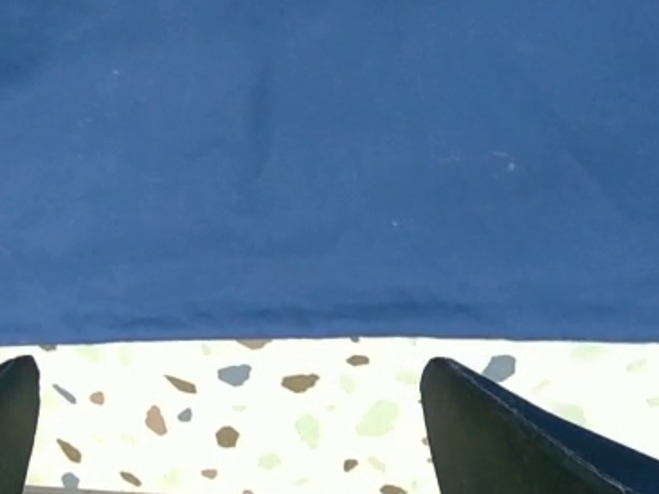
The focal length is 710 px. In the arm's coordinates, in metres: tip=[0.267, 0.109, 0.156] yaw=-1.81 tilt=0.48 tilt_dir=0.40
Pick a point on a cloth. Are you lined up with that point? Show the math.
Cloth: at (15, 94)
Spot straight below the gripper: (339, 168)
Offset right in the picture ≈ -0.133 m
Offset up in the picture ≈ 0.018 m
Picture right, in the arm's axes = (cos(yaw), sin(yaw)) = (cos(-1.81), sin(-1.81)) = (-0.237, -0.972)
Picture up, in the arm's axes = (-sin(yaw), cos(yaw)) = (0.972, -0.237)
Move = offset right · picture right + offset up · picture up = -0.133 · (-0.237, -0.972) + 0.018 · (0.972, -0.237) = (0.049, 0.125) m
Goal = tip + move = (0.267, 0.109) + (0.049, 0.125) = (0.316, 0.234) m
Distance to move = √(0.049² + 0.125²) = 0.134 m
Lined up (within 0.02 m)? 0.134 ≥ 0.02, so no
